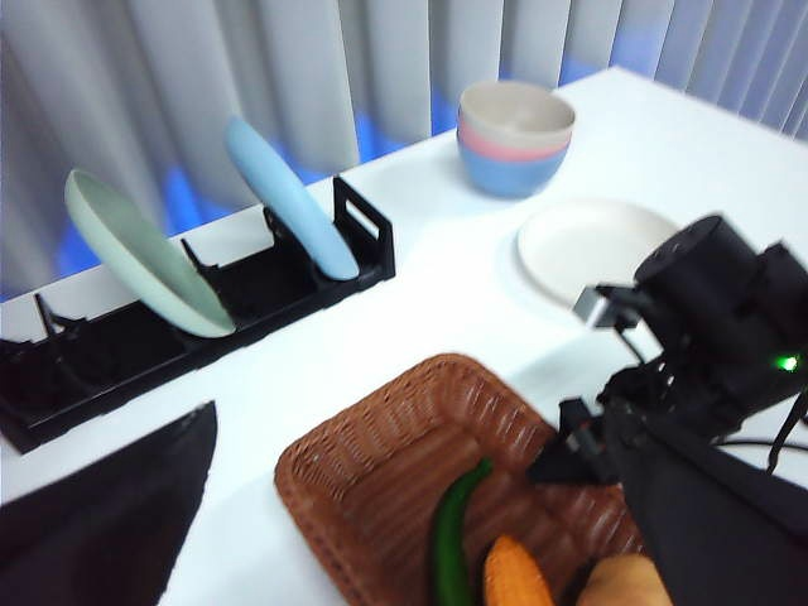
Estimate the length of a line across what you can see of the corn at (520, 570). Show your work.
True size ≈ 3.9 cm
Opposite edges: (484, 570), (540, 570)
Apparent size = 540 - 484 = 56 px
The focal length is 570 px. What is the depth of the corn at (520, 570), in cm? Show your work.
Distance = focal length * true size / apparent size = 570 * 3.9 / 56 = 39.7 cm
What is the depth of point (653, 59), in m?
1.10
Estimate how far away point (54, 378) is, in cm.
55.0
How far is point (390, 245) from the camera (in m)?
0.65
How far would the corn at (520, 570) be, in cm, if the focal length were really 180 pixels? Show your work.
Distance = focal length * true size / apparent size = 180 * 3.9 / 56 = 12.5 cm
